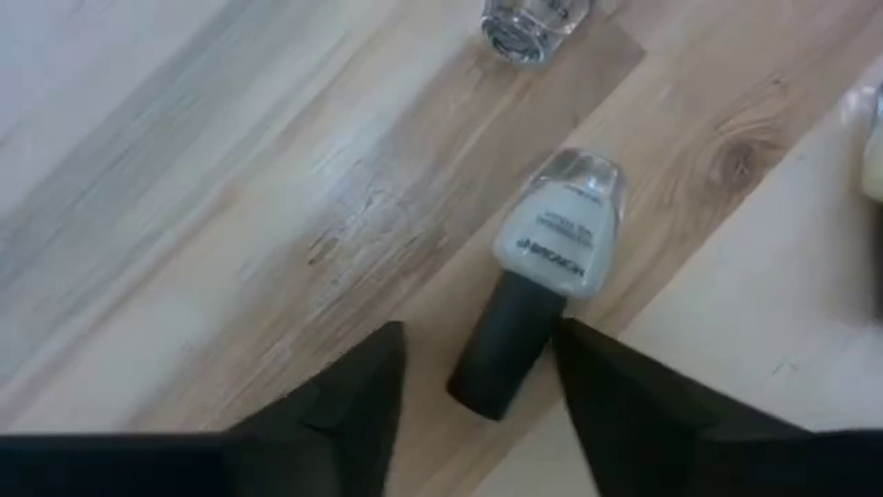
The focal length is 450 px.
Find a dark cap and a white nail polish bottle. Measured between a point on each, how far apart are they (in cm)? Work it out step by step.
Dark cap: pixel (522, 312), depth ≈ 9.8 cm
White nail polish bottle: pixel (556, 239), depth ≈ 9.4 cm
Difference across the image ≈ 1.7 cm
Depth difference = 9.8 - 9.4 = 0.4 cm
Distance = √(difference across the image² + depth difference²) = √(1.7² + 0.4²) = 1.7 cm
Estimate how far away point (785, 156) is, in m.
0.11
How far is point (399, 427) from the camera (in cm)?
10.6
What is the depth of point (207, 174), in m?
0.11
